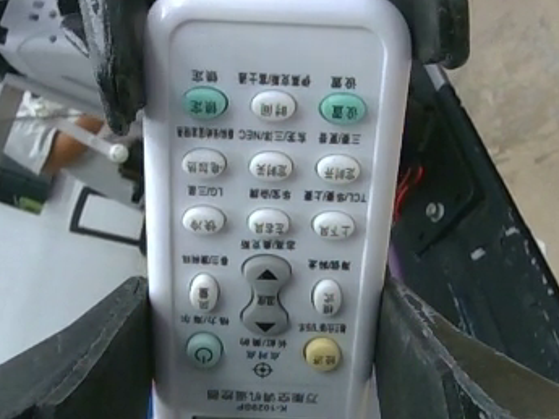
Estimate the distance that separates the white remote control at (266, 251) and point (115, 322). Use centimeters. ~3.1 cm.
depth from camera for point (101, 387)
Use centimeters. ~8.2 cm.
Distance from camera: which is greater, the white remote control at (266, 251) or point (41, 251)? Point (41, 251).
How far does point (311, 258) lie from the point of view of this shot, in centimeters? ~12.2 cm.
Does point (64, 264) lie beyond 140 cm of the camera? Yes.
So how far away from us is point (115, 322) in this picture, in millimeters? ~110 mm.
